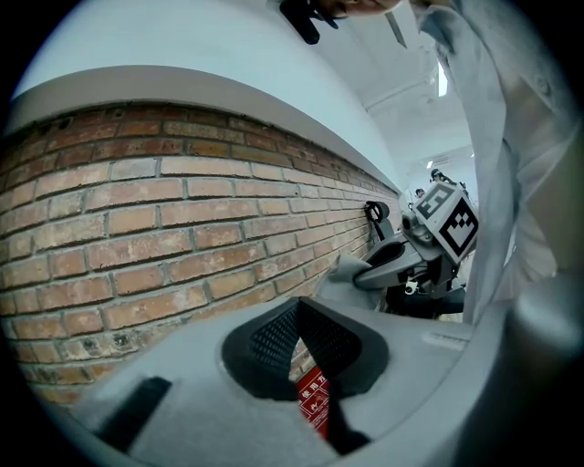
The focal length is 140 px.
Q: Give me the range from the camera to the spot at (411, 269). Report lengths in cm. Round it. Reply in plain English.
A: 15 cm from the camera.
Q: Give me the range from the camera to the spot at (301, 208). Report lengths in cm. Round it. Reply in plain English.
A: 50 cm from the camera.
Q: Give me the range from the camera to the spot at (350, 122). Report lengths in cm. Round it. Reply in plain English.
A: 75 cm from the camera.
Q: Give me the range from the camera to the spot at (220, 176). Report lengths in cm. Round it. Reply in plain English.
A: 32 cm from the camera.
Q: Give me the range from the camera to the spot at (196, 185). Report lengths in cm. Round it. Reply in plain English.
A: 28 cm from the camera.
